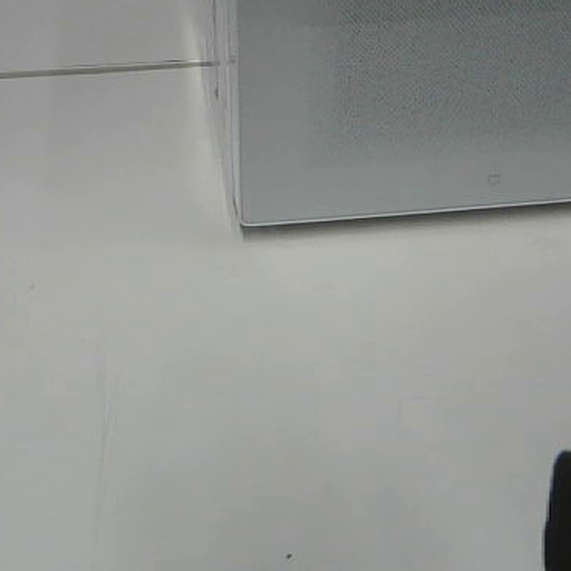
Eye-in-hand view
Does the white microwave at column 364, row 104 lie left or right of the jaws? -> right
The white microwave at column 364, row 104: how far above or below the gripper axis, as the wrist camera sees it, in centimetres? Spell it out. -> four centimetres up
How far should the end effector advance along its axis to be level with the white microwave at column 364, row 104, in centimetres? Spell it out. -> thirty-eight centimetres
